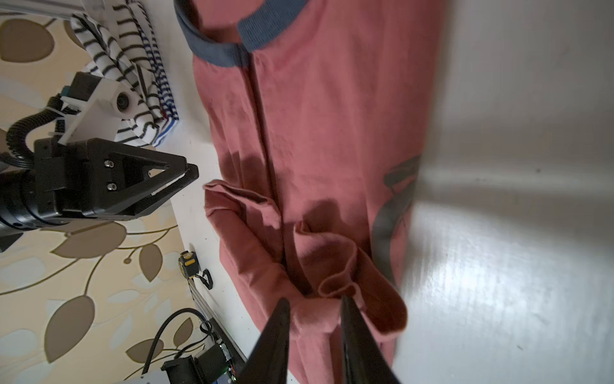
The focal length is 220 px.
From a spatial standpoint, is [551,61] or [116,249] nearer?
[551,61]

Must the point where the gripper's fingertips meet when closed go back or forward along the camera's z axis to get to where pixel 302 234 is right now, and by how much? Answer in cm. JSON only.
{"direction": "forward", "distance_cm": 5.3}

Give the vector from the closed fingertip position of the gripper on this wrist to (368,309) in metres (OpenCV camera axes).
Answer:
(0.034, 0.018, 0.034)

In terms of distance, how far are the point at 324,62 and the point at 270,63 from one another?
0.046 meters

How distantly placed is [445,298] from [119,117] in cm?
39.0

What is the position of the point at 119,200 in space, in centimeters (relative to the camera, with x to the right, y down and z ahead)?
(-19.8, 1.3, 21.8)

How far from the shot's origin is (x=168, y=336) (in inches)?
28.64

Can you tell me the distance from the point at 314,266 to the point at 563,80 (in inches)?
5.63

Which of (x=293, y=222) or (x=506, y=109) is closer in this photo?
(x=506, y=109)

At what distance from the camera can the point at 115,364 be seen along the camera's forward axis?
2.071 feet

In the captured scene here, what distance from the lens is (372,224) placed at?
0.121 metres

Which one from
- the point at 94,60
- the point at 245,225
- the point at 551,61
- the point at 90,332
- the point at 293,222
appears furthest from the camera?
the point at 90,332

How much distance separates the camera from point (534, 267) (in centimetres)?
8.6

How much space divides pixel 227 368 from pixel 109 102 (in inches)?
21.86

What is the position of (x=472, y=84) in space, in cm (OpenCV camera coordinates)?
(6.1, -3.7, 8.3)

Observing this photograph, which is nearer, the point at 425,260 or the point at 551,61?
the point at 551,61

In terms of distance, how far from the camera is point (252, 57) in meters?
0.156

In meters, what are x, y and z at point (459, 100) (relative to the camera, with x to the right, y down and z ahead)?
(0.059, -0.033, 0.087)

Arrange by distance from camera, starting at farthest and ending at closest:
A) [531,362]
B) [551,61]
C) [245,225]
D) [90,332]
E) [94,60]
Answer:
[90,332] → [94,60] → [245,225] → [531,362] → [551,61]

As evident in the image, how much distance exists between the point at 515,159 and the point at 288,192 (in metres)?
0.132

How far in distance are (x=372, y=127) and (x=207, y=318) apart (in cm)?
75.1

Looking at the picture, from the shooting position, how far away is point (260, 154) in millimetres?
188

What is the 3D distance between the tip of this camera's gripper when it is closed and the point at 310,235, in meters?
0.053

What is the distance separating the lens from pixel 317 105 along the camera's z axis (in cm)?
12.0

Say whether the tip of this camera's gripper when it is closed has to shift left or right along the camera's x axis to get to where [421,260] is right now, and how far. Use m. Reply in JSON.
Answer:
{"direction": "right", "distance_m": 0.061}

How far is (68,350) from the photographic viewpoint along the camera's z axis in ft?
1.837

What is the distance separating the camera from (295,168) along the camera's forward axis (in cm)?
15.4
